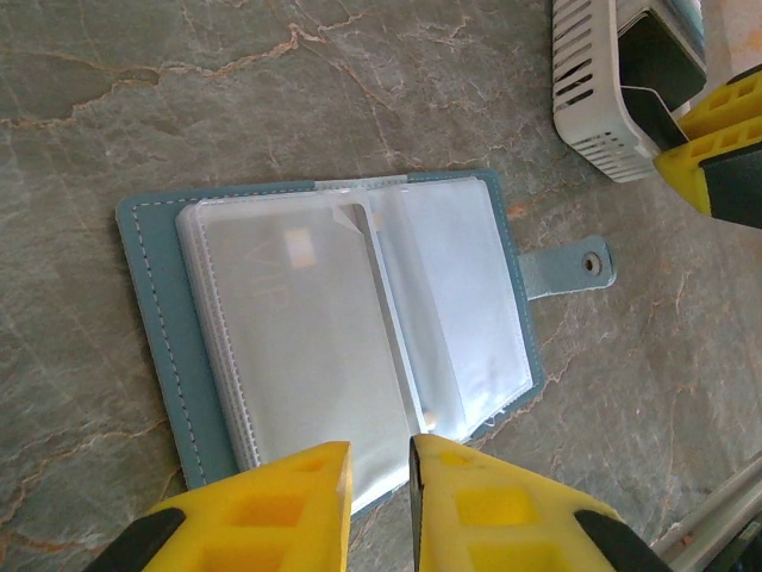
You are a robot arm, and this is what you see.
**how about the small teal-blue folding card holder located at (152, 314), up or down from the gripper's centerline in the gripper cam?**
up

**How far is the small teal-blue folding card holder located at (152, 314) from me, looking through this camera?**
11.3 cm

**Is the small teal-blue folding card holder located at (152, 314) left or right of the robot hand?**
left

